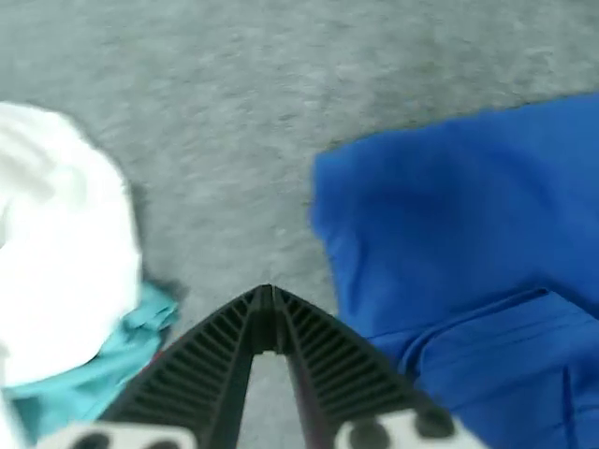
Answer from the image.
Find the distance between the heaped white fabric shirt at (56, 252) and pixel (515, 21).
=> 31 cm
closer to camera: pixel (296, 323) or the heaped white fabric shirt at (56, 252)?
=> Pixel (296, 323)
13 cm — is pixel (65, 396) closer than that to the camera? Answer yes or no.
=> No
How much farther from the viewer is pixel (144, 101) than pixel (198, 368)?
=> 20 cm
